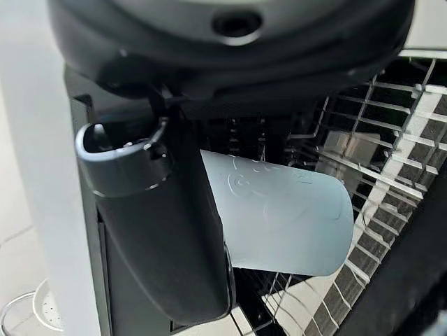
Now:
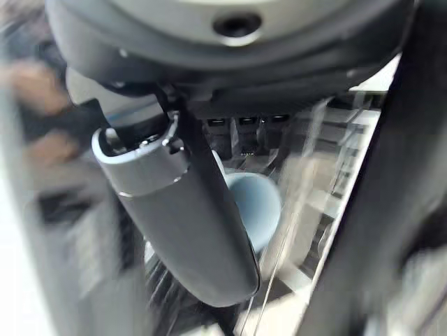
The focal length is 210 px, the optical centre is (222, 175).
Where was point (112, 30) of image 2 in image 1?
on the gripper
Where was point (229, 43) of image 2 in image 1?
on the gripper
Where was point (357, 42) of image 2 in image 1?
on the gripper
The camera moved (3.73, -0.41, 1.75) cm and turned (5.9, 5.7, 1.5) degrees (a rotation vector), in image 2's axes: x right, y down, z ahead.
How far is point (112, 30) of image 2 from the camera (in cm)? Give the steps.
In image 1: it moves with the camera, so can't triangulate
Estimated depth: about 4.4 cm
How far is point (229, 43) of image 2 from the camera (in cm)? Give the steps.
In image 1: it moves with the camera, so can't triangulate
Estimated depth: about 4.5 cm
